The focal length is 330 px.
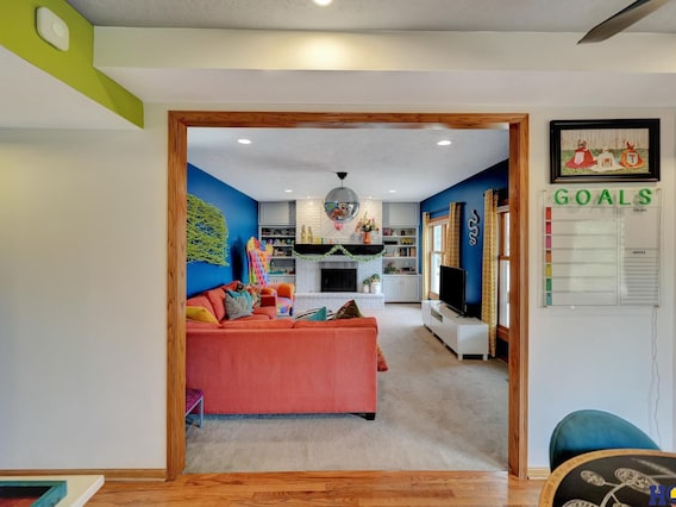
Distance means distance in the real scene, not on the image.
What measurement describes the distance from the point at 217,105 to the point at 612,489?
2562mm

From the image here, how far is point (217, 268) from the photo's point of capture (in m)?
5.56

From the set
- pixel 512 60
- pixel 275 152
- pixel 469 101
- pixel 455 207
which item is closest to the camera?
pixel 512 60

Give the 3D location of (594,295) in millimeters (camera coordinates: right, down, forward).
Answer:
(1621, 267, 2084)

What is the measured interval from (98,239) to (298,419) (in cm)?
204

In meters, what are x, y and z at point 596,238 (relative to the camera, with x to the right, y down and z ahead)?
(1.63, -0.09, 2.08)

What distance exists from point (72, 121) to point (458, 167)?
4017 mm

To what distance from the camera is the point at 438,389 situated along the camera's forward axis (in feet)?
11.3

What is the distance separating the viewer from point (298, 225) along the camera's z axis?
25.6 ft

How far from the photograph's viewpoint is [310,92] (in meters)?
1.94

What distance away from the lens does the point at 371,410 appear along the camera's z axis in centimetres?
283

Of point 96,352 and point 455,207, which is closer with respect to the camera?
point 96,352

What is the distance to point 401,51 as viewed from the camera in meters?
1.68

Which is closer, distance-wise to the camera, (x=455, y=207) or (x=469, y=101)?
(x=469, y=101)

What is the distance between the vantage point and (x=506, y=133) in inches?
123

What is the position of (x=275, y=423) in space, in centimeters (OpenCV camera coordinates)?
(-52, 142, 282)

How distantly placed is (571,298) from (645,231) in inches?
24.3

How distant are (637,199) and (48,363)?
3.79m

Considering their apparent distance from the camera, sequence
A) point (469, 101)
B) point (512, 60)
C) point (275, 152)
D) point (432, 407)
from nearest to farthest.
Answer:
1. point (512, 60)
2. point (469, 101)
3. point (432, 407)
4. point (275, 152)

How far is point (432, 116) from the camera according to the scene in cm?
210

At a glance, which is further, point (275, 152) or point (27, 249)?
point (275, 152)

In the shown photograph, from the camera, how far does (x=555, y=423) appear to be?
6.92ft

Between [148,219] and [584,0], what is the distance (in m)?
2.52
